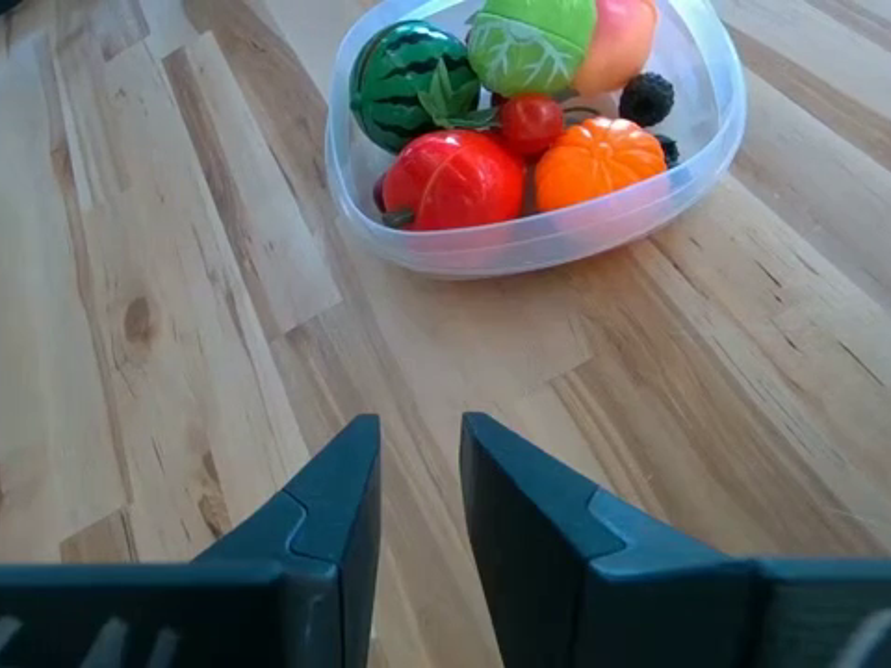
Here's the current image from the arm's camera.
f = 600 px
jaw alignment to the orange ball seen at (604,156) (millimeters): 90 to the right, 38 up
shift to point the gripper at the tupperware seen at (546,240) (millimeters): 64 to the right, 6 up
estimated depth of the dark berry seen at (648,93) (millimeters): 277
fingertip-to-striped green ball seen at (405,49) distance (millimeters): 232
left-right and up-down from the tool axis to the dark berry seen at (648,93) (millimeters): 119 to the right, 65 up
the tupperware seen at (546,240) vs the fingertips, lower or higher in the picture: higher
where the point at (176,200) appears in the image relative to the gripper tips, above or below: above
